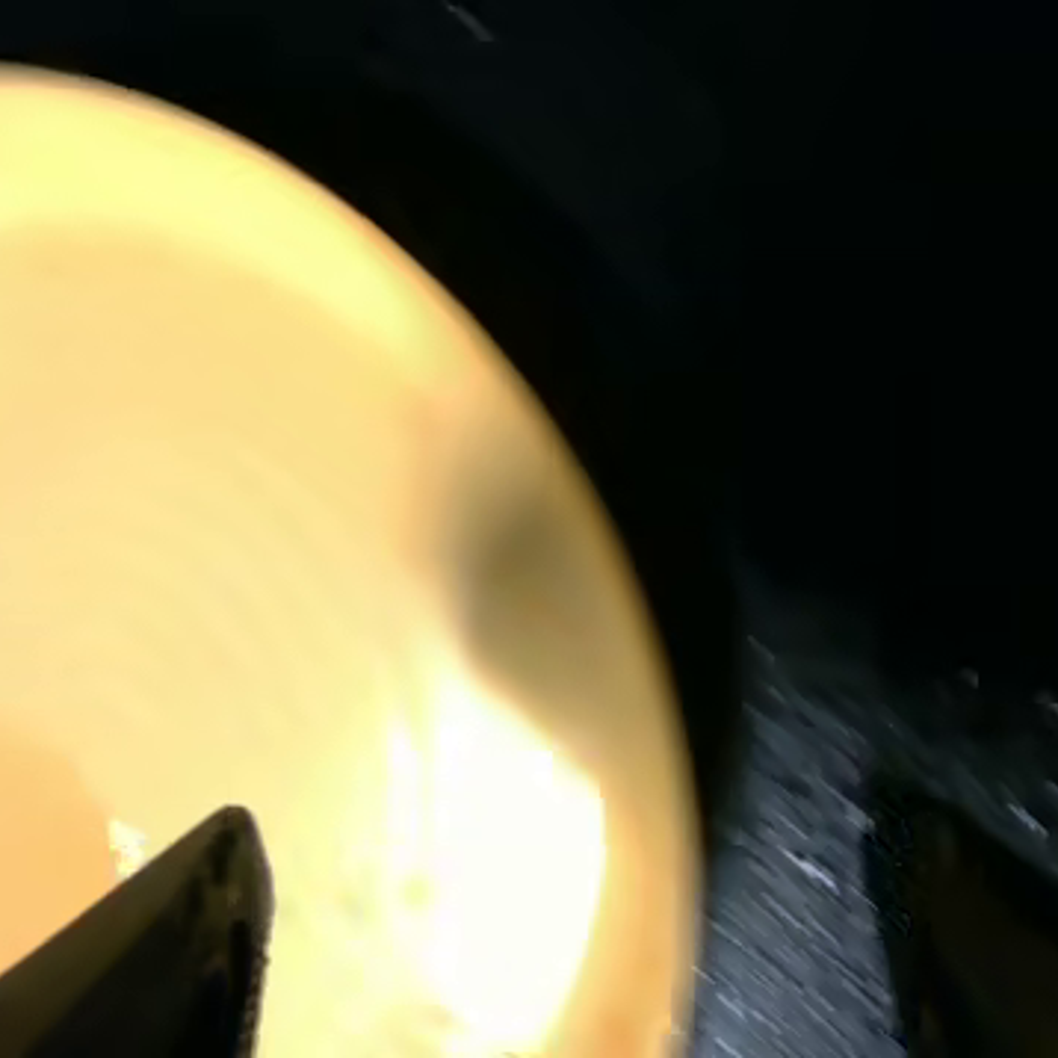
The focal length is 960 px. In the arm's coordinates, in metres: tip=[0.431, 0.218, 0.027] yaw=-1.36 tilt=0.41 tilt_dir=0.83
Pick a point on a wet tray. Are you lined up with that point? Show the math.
Wet tray: pixel (790, 766)
Spot straight below the gripper: (599, 770)
Offset right in the image ≈ 0.024 m
Offset up in the image ≈ 0.003 m
Image right, in the arm's axes = (cos(yaw), sin(yaw)) = (cos(-1.36), sin(-1.36)) = (0.209, -0.978)
Image up, in the arm's axes = (-sin(yaw), cos(yaw)) = (0.978, 0.209)
Move = offset right × image right + offset up × image up = 0.024 × (0.209, -0.978) + 0.003 × (0.978, 0.209) = (0.008, -0.023) m
New position = tip + move = (0.431, 0.218) + (0.008, -0.023) = (0.439, 0.195) m
Distance to move = √(0.008² + (-0.023)²) = 0.024 m
Lined up (within 0.02 m)? 0.024 ≥ 0.02, so no
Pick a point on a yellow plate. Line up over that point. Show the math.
Yellow plate: pixel (113, 527)
Spot straight below the gripper: (599, 770)
Offset right in the image ≈ -0.071 m
Offset up in the image ≈ 0.030 m
Image right, in the arm's axes = (cos(yaw), sin(yaw)) = (cos(-1.36), sin(-1.36)) = (0.209, -0.978)
Image up, in the arm's axes = (-sin(yaw), cos(yaw)) = (0.978, 0.209)
Move = offset right × image right + offset up × image up = -0.071 × (0.209, -0.978) + 0.030 × (0.978, 0.209) = (0.015, 0.076) m
New position = tip + move = (0.431, 0.218) + (0.015, 0.076) = (0.446, 0.294) m
Distance to move = √(0.015² + 0.076²) = 0.077 m
Lined up before moving (within 0.02 m)? 0.077 ≥ 0.02, so no
